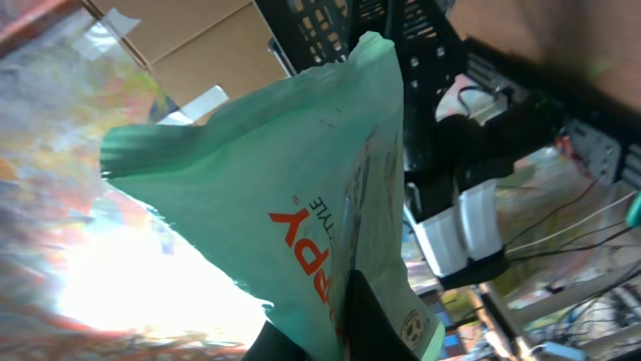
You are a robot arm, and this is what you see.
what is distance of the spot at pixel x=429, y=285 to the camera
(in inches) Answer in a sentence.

I'd estimate 24.3 inches.

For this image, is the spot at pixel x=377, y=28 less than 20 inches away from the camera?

yep

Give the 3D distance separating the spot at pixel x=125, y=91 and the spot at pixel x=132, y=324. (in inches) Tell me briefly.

Around 64.6 inches, point to point.

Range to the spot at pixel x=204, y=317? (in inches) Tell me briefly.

87.3 inches or so.

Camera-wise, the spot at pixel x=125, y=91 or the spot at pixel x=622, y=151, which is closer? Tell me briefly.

The spot at pixel x=622, y=151, it seems.

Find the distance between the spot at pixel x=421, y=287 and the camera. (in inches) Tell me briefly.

Estimated at 24.3 inches.

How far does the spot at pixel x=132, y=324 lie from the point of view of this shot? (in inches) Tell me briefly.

84.4 inches, roughly.

